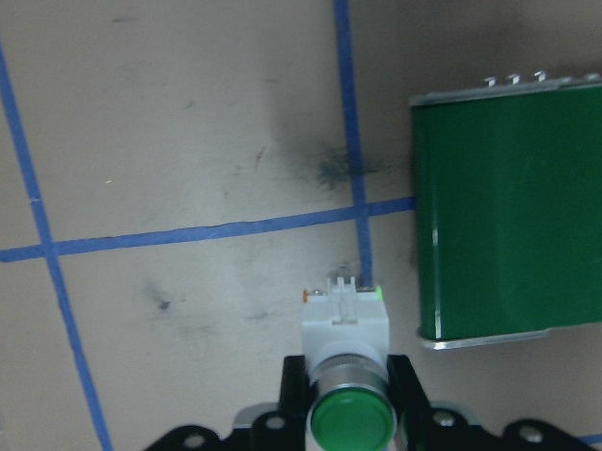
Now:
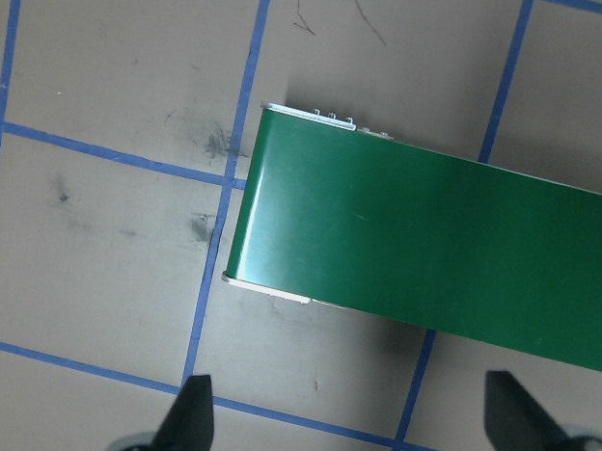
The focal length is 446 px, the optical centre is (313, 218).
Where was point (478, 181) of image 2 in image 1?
out of view
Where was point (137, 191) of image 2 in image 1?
[252, 264]
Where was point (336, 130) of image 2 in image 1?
[530, 97]
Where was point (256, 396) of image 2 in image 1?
hidden
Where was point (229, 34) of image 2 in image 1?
[300, 19]
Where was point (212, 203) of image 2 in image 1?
[350, 244]
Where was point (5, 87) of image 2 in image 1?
[37, 200]
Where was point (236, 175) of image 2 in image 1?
[370, 199]
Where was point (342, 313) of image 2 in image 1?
hidden
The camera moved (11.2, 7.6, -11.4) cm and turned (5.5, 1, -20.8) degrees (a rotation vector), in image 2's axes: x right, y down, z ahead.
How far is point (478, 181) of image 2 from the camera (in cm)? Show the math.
Same point in image 1: out of view, so can't triangulate
Depth by eye ≈ 37.4 cm
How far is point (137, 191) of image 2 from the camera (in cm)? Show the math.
Same point in image 1: (252, 264)
Lens distortion: small
With the camera's turn undone = (252, 264) rotated by (-5.5, -1, 20.8) degrees = (223, 280)
Parallax in y = 280 - 191 = 89 px
Pixels from centre = 280 - 218 = 62 px
Depth = (focal length * move down - pixels from centre * move ahead) / parallax = (446 * 7.6 - 62 * (-11.4)) / 89 = (3389.6 - (-706.8)) / 89 = 4096.4 / 89 = 46.0 cm
